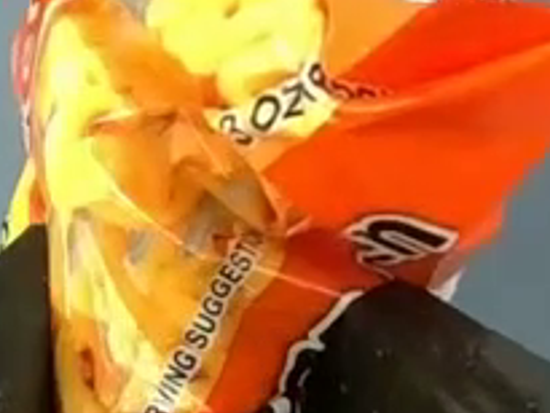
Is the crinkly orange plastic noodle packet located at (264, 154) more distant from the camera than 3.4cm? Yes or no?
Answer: yes
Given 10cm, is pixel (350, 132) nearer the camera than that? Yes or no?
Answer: yes
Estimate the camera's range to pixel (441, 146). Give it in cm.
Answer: 8.2cm
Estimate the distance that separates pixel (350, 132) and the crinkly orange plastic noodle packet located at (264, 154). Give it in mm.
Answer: 7mm
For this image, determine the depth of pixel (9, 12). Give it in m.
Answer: 0.279m
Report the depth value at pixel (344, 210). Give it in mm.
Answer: 81mm
